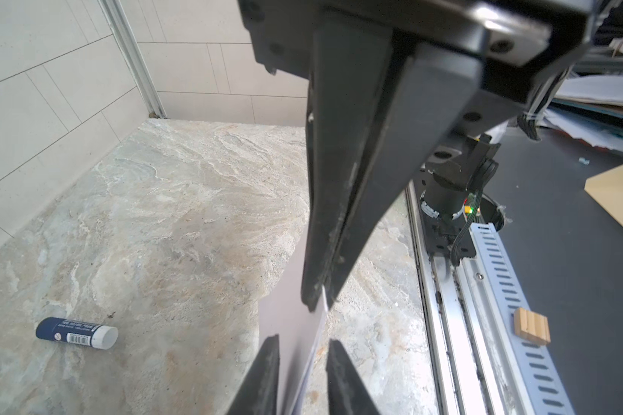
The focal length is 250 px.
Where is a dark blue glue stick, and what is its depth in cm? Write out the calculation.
Location: (56, 329)
Opposite edges: (37, 326), (116, 339)
Span in pixels = √((116 − 37)² + (339 − 326)²) = 80 px
Actual span ≈ 10.5 cm
Distance = focal length × actual span ÷ span in pixels = 250 × 10.5 ÷ 80 = 32.8 cm
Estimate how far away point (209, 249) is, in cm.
42.8
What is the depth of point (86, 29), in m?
0.578
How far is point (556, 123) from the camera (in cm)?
56.9
